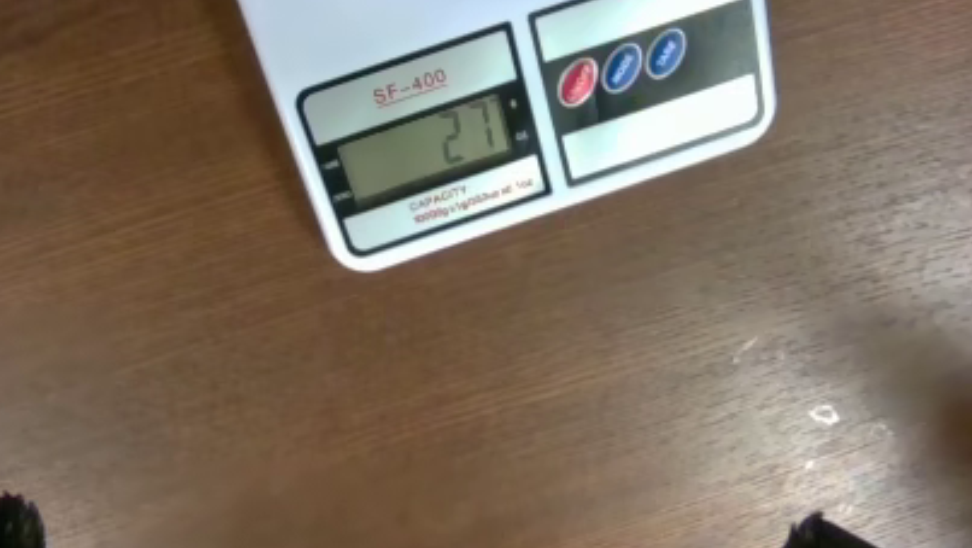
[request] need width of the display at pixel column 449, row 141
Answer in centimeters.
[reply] 1.8
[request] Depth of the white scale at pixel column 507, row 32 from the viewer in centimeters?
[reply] 23.4
